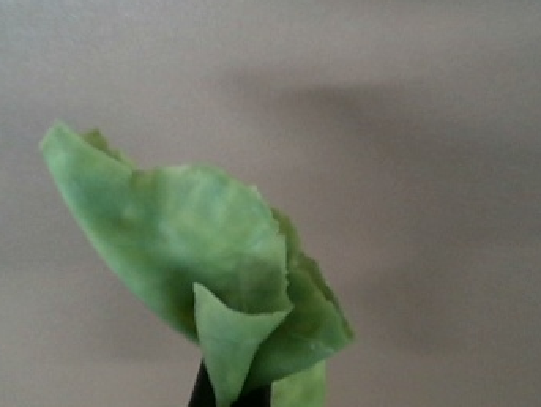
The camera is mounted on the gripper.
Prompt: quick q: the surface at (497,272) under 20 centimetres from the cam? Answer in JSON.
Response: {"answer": false}

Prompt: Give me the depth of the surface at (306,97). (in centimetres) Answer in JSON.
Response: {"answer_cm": 24.3}

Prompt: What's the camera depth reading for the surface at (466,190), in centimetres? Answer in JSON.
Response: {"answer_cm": 25.4}

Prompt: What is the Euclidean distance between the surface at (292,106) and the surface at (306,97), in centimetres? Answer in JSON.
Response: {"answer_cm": 0.7}

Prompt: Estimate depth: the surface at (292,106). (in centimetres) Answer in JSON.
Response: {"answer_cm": 24.5}

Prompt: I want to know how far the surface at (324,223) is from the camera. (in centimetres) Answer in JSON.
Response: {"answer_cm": 26.4}

